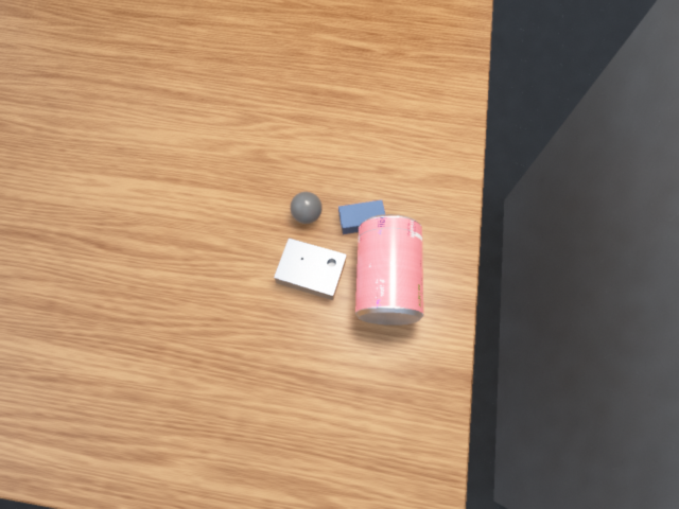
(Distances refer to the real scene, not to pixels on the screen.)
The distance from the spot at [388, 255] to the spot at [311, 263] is 3.9 inches.
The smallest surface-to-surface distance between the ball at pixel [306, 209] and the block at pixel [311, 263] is 1.0 inches.
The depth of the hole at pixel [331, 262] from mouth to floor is 0.7 inches.
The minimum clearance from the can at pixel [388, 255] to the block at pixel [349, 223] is 0.3 inches.
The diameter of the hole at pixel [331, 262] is 0.5 inches.
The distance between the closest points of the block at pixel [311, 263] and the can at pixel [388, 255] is 0.6 inches.
